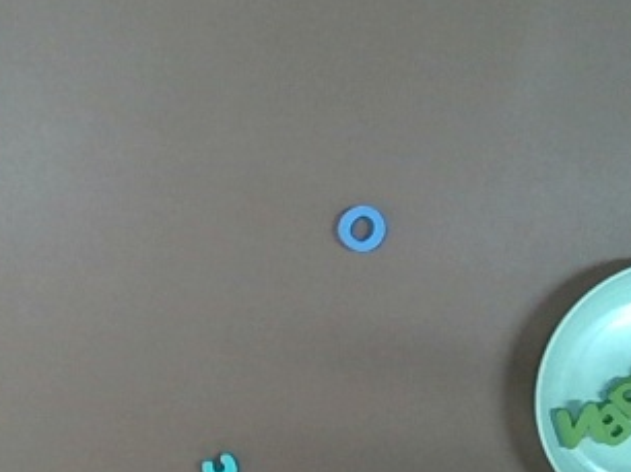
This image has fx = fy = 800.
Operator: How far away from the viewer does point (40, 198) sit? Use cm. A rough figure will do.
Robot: 56
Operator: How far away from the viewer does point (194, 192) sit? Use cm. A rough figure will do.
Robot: 58
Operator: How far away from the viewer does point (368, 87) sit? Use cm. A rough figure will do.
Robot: 60
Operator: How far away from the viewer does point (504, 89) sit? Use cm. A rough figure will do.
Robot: 61
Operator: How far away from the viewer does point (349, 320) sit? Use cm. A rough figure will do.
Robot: 60
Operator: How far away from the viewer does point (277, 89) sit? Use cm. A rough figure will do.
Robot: 59
